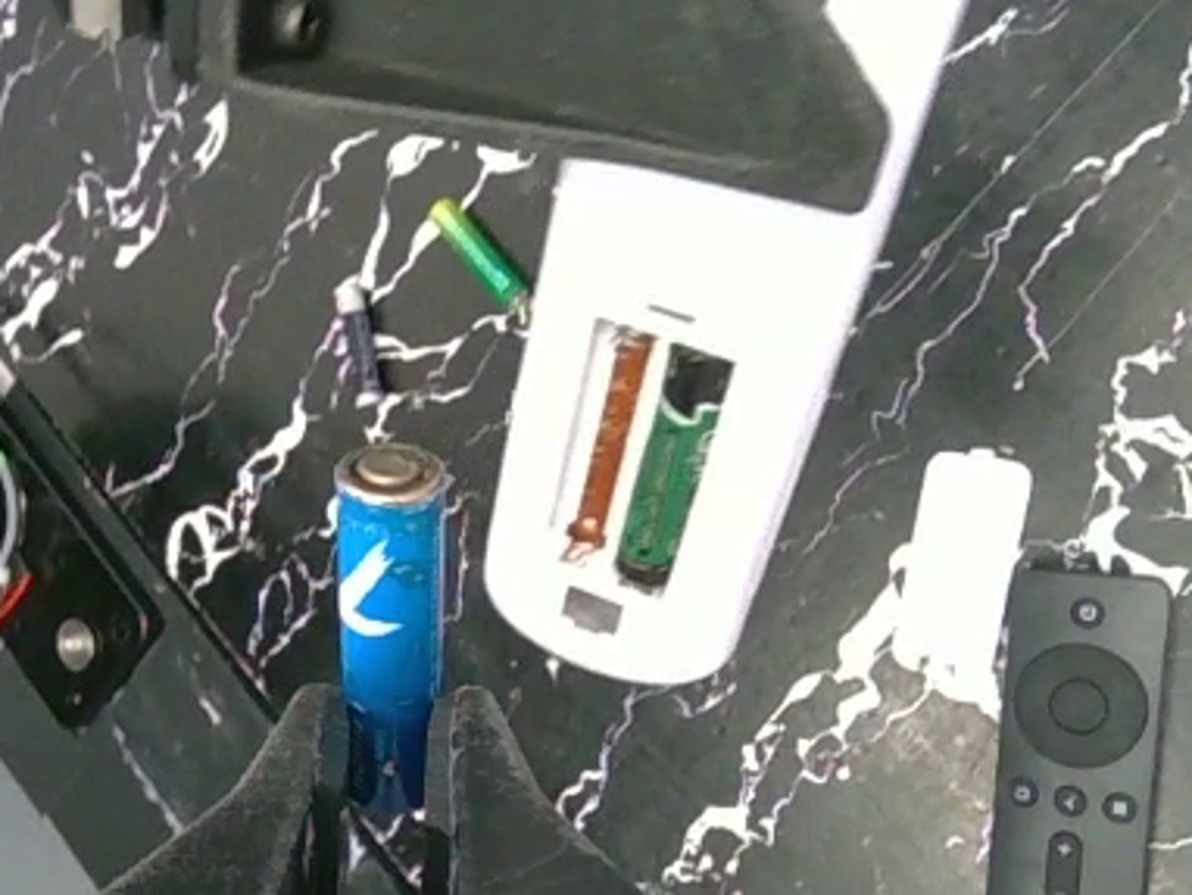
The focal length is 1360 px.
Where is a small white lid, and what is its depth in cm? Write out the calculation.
Pixel: (962, 572)
Edge pixels: (936, 694), (973, 451)
Apparent span = √((973 − 936)² + (694 − 451)²) = 246 px
Real span ≈ 6.9 cm
Distance from the camera = focal length × real span / apparent span = 1360 × 6.9 / 246 = 38.1 cm
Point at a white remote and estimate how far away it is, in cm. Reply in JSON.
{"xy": [703, 413], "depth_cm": 19.3}
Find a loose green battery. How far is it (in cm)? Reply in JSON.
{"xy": [482, 257], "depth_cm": 43.6}
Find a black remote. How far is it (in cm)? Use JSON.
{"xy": [1078, 743], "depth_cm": 35.0}
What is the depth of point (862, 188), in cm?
16.0
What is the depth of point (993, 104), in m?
0.361
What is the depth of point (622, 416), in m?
0.199
